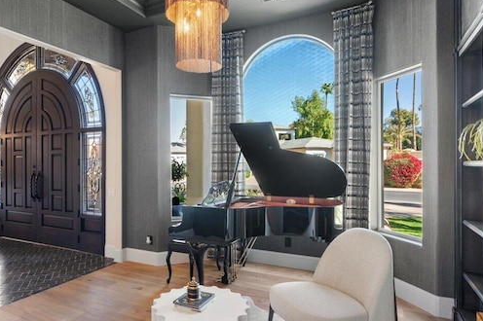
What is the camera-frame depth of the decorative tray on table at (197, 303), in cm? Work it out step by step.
Edges: (173, 301), (212, 301)
Real size across the view ≈ 25.7 cm
Size in pixels = 212 - 173 = 39 px
Focal length ≈ 330 px
Depth = focal length · real size / size in pixels = 330 · 25.7 / 39 = 217.5 cm
